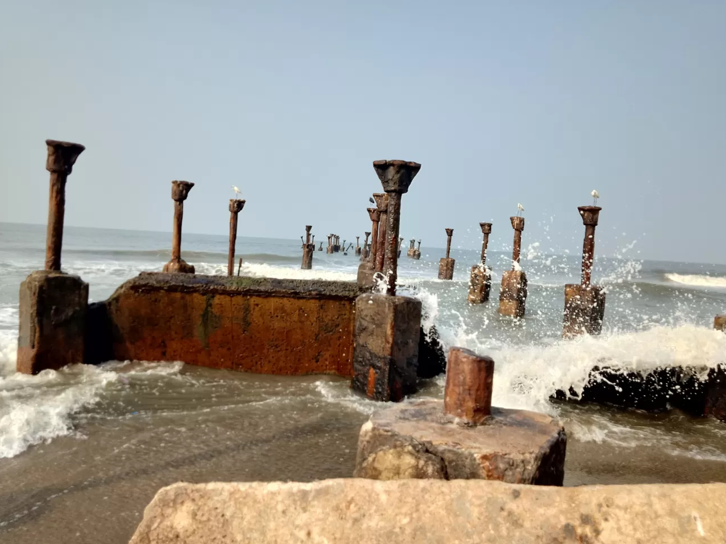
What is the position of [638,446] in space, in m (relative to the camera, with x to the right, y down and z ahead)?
(2.13, 1.36, 4.19)

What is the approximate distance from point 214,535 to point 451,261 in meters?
25.5

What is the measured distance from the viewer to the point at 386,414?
2.66m

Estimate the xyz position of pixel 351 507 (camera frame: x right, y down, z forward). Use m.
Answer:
(-0.04, 0.75, 1.72)

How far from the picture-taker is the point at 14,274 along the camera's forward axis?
17.5 m

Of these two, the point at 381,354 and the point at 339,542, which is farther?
the point at 381,354

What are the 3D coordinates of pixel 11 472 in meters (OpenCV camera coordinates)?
(-2.05, 1.17, 3.15)

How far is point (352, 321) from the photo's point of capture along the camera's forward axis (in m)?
5.50

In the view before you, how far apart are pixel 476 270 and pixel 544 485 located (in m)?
15.4

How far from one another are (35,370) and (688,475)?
18.0 ft

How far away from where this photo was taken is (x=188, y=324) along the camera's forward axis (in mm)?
5537

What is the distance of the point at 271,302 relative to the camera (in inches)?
215

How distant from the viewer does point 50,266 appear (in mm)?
5328

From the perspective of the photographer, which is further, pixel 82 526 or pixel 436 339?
pixel 436 339

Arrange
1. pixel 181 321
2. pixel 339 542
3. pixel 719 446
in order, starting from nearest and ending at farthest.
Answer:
pixel 339 542
pixel 719 446
pixel 181 321

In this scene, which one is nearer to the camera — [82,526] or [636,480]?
[82,526]

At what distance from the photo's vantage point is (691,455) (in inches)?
161

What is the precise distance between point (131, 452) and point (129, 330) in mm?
2360

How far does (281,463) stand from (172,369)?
2.41 metres

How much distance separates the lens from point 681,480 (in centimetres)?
356

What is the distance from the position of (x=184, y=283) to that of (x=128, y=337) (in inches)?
33.0

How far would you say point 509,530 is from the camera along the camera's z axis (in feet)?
5.47

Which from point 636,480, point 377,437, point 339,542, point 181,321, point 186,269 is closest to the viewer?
point 339,542
